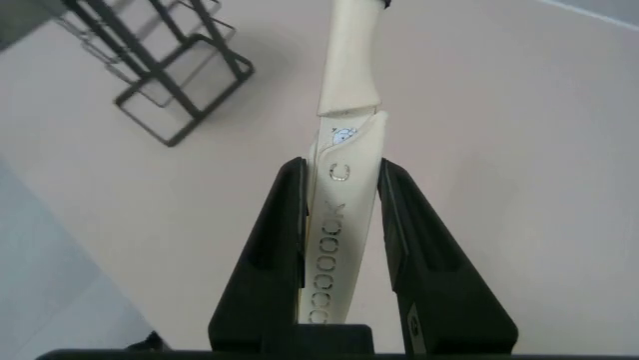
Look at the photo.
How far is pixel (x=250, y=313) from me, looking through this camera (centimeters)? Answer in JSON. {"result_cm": 6.9}
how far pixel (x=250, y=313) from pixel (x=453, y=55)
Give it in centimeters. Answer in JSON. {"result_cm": 49.5}
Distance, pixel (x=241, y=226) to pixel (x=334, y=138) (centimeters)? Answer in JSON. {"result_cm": 26.8}
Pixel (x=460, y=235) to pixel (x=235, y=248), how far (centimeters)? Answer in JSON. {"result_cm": 23.8}
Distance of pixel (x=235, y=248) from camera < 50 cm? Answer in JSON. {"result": true}
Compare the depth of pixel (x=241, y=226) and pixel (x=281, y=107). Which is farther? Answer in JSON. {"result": "pixel (x=281, y=107)"}
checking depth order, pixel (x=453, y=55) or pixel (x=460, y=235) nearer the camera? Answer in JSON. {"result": "pixel (x=460, y=235)"}
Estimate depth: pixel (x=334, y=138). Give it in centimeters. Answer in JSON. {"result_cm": 11.9}
